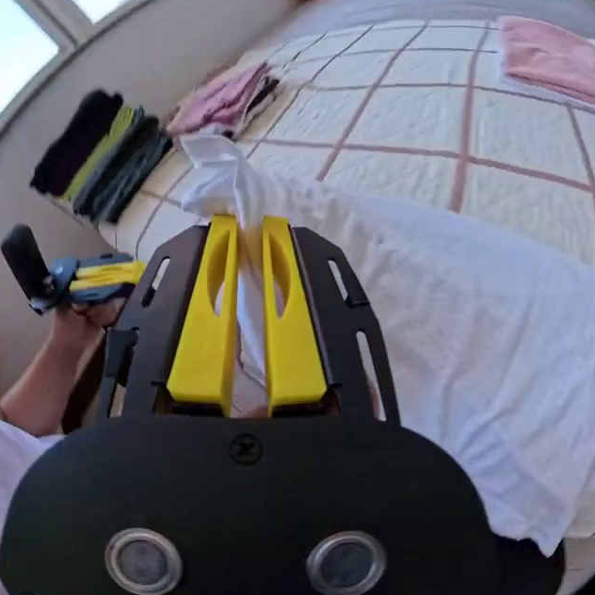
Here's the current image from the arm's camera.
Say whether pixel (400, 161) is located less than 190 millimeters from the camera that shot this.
no
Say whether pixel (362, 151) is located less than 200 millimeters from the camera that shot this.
no
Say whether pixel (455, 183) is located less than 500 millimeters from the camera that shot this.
yes
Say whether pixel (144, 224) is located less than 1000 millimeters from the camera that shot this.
yes
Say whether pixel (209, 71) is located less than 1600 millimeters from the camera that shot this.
yes
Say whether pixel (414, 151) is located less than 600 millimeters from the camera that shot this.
yes
